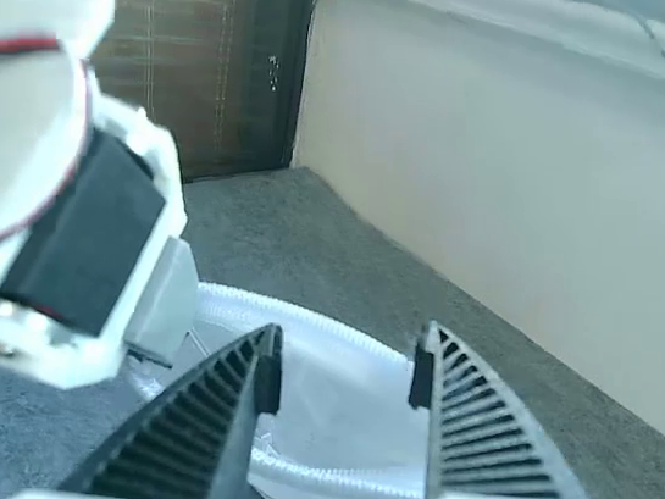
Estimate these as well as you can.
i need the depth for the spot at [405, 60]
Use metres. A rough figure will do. 0.56 metres
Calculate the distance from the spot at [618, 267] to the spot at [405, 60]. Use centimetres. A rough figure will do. 28 centimetres
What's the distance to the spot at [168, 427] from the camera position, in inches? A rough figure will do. 4 inches
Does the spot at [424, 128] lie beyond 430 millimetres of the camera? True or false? true
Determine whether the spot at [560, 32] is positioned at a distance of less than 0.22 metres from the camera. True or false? false
